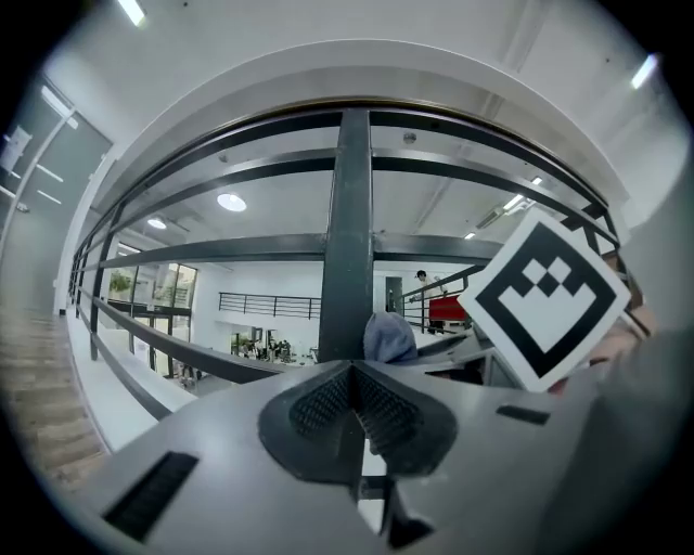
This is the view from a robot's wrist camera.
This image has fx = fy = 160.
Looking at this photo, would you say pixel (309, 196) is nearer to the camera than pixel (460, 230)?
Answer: yes
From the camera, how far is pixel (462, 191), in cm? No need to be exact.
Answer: approximately 342 cm
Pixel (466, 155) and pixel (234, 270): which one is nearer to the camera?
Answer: pixel (466, 155)
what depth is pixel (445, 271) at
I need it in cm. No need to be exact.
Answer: approximately 631 cm
